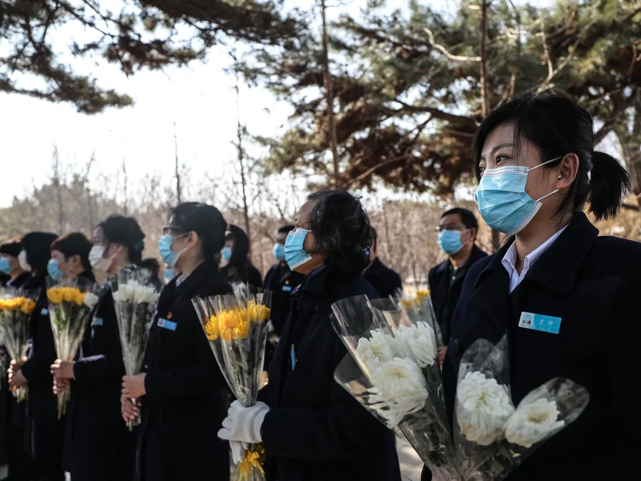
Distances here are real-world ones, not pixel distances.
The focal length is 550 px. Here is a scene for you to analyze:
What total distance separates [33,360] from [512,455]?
4258 millimetres

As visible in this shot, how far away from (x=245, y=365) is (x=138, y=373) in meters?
1.32

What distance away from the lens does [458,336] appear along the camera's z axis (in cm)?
154

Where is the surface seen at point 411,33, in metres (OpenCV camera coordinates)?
(1.60, -3.60, 9.52)

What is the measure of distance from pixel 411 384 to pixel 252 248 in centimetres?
1464

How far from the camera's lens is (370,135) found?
10497 millimetres

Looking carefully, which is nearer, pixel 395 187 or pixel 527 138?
pixel 527 138

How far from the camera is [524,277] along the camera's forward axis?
1403mm

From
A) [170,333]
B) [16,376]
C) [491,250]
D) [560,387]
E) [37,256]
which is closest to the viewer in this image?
[560,387]

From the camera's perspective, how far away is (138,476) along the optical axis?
3160mm

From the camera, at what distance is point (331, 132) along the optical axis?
27.4 ft

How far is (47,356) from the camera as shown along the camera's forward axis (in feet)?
14.6

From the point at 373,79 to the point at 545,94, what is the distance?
27.2 feet

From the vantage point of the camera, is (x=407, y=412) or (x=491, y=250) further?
(x=491, y=250)

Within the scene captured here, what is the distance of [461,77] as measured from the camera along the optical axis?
9.11 metres

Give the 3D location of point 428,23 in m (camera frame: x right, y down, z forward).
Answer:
(1.81, -3.62, 9.08)

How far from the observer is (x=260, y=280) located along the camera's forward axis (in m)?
7.78

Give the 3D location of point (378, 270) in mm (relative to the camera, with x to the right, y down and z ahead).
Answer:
(674, 343, 6370)

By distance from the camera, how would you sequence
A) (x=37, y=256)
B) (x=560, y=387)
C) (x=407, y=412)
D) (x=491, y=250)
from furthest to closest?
(x=491, y=250), (x=37, y=256), (x=407, y=412), (x=560, y=387)

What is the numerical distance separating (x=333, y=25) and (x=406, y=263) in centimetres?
863

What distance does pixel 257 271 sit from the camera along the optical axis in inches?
312

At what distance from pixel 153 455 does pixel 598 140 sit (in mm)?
8329

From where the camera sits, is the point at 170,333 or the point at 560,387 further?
the point at 170,333
